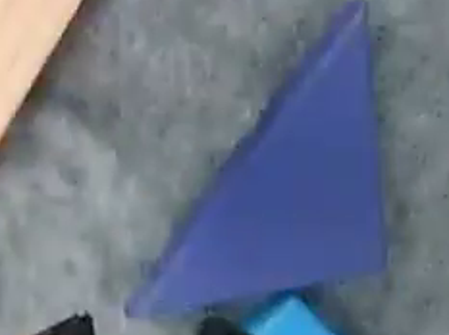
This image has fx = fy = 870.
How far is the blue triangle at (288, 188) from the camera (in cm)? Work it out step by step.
True size ≈ 3.2 cm
Opposite edges: (235, 149), (385, 261)
Apparent size = √((385 - 235)² + (261 - 149)²) = 187 px
Distance = focal length · true size / apparent size = 870 · 3.2 / 187 = 14.9 cm
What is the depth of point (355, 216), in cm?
14.8
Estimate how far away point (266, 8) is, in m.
0.14
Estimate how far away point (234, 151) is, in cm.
15.1
